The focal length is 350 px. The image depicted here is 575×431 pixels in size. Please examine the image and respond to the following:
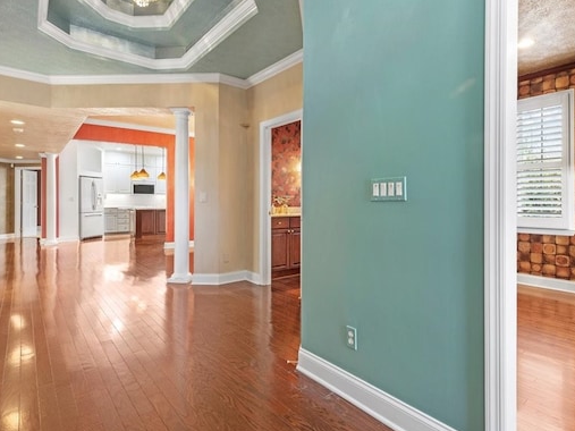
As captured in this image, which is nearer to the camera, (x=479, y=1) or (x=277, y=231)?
(x=479, y=1)

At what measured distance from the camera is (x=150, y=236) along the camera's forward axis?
11.1 meters

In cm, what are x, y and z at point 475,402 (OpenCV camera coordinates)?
(78, 77, 145)

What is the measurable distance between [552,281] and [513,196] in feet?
13.5

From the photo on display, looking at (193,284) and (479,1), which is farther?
(193,284)

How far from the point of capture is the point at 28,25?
11.5 ft

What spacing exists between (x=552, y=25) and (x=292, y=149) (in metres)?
3.83

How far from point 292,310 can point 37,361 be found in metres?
2.17

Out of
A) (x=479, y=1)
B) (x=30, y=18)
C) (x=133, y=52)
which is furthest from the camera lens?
(x=133, y=52)

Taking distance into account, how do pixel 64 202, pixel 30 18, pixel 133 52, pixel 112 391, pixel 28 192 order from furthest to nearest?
pixel 28 192 → pixel 64 202 → pixel 133 52 → pixel 30 18 → pixel 112 391

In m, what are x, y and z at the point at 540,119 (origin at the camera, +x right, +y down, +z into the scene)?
(3.31, -1.25, 4.44)

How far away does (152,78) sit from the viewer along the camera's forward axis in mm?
4943

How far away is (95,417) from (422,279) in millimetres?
1824

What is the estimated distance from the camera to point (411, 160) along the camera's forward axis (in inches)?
66.4

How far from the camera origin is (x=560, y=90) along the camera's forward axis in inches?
167

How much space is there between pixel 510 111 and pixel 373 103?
72 cm

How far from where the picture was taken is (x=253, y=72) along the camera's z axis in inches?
185

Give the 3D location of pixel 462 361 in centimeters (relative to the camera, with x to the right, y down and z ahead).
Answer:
(74, 62, 149)

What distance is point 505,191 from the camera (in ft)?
4.35

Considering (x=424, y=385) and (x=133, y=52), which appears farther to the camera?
(x=133, y=52)

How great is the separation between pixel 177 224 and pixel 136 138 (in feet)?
15.4

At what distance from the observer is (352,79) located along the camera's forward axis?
2.01 meters

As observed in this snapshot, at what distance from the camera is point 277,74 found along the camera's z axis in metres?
4.58
